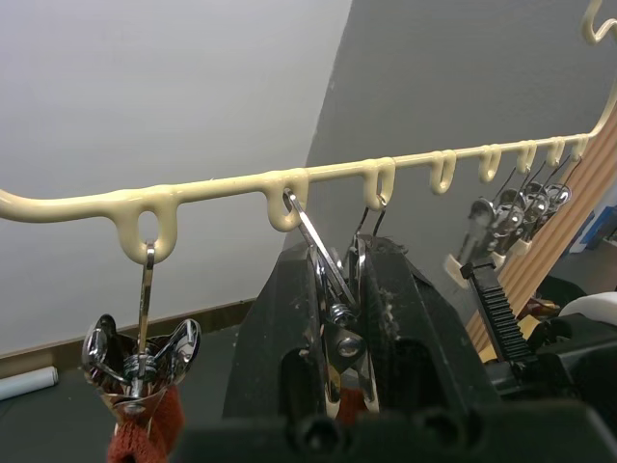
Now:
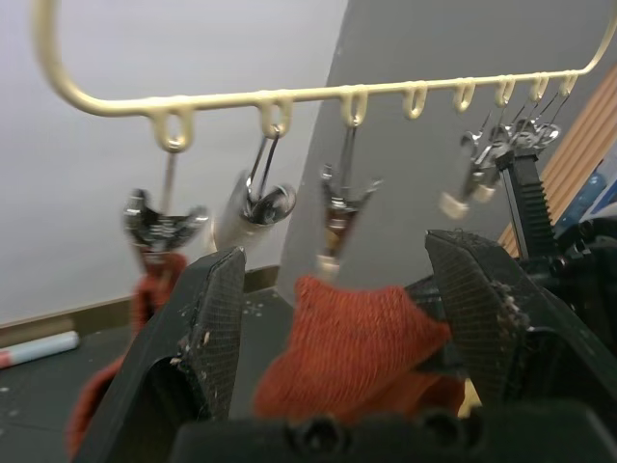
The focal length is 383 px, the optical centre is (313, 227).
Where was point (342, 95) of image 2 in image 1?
moved
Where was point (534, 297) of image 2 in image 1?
on the gripper
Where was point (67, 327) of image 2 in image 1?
[46, 362]
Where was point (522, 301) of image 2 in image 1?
on the gripper
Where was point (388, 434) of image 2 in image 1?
on the gripper
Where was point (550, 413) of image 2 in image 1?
on the gripper
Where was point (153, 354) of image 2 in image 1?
on the gripper
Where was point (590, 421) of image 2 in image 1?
on the gripper
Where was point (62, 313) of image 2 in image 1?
[41, 348]
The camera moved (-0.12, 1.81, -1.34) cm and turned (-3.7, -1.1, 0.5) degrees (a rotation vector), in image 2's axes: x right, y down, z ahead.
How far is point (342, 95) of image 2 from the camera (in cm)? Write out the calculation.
Same point in image 1: it moved, so can't triangulate
Depth ≈ 15.5 cm
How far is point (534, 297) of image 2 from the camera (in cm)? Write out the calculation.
Same point in image 1: it moves with the camera, so can't triangulate
Depth ≈ 6.9 cm
